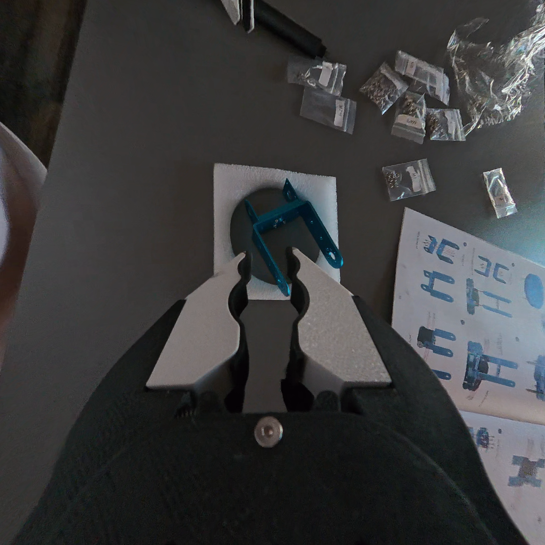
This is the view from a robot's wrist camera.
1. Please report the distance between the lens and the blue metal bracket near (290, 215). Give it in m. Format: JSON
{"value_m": 0.210}
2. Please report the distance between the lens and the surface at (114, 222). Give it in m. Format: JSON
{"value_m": 0.183}
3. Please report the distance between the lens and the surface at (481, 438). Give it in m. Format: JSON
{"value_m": 0.261}
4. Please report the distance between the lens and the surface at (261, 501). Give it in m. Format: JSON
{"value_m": 0.041}
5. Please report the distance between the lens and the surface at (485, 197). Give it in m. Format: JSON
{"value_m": 0.296}
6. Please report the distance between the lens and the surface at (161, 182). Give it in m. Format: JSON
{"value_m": 0.195}
